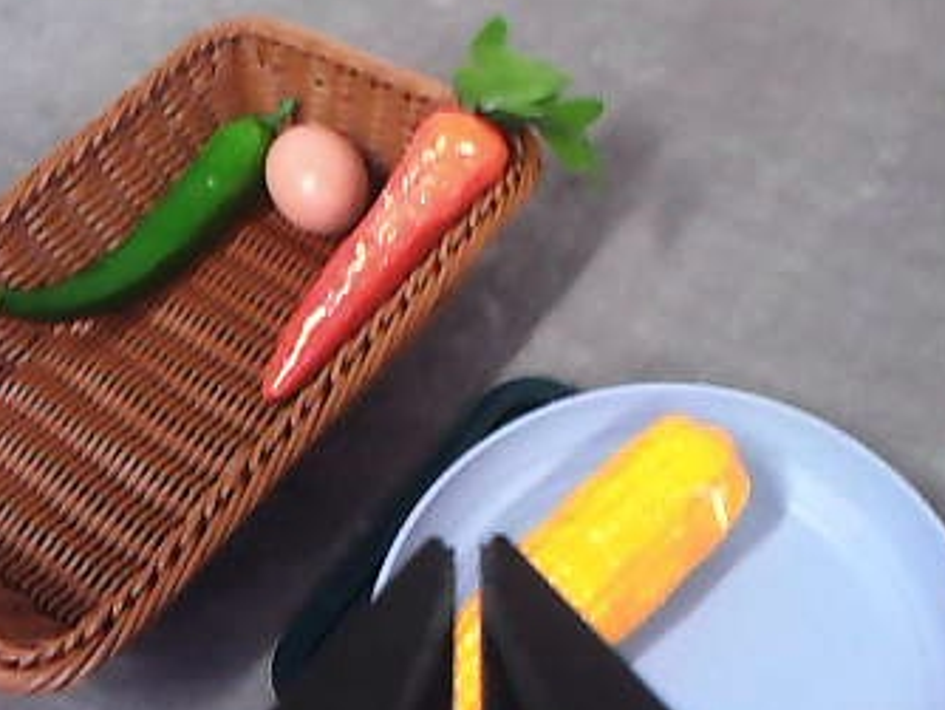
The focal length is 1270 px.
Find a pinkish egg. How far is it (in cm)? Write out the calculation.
Pixel: (318, 176)
Endpoints: (289, 220), (344, 137)
Apparent span = sqrt((344 - 289)**2 + (220 - 137)**2) = 100 px
Real span ~ 4.4 cm
Distance from the camera = focal length * real span / apparent span = 1270 * 4.4 / 100 = 55.9 cm
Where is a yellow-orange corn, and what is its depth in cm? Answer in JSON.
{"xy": [623, 536], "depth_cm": 41.1}
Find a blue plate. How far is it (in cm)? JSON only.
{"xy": [807, 668], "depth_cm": 42.2}
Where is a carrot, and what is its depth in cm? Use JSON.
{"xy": [391, 239], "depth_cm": 50.1}
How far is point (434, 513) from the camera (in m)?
0.452
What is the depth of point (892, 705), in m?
0.408
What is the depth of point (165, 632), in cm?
46.9
